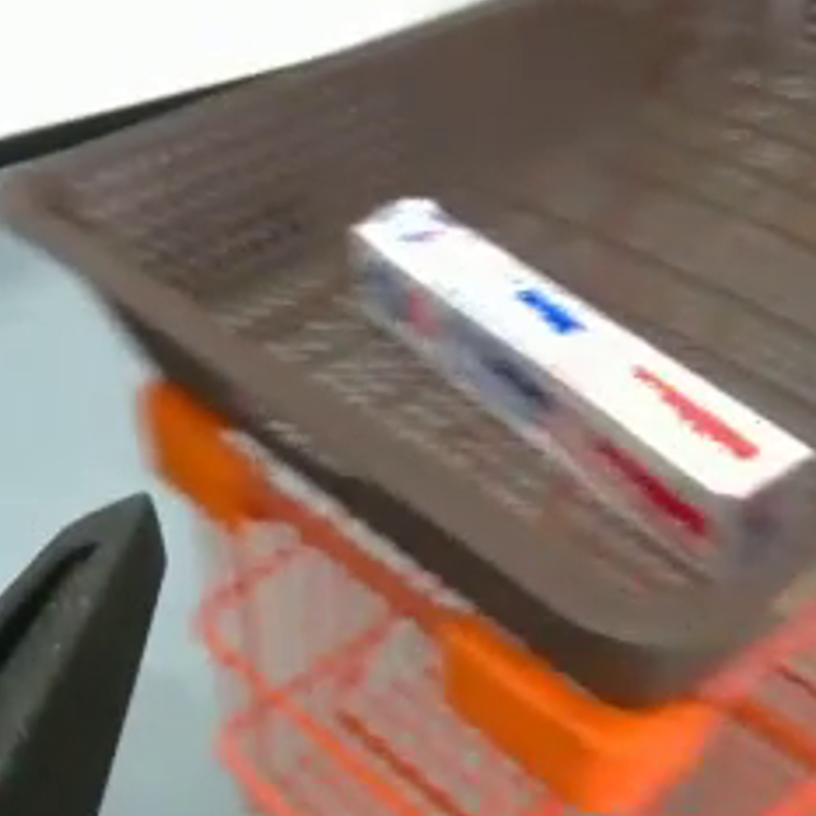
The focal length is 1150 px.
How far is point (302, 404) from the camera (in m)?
0.355
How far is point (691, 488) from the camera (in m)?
0.363
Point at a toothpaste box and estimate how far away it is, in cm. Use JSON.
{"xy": [670, 450], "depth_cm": 36.8}
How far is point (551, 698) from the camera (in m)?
0.338
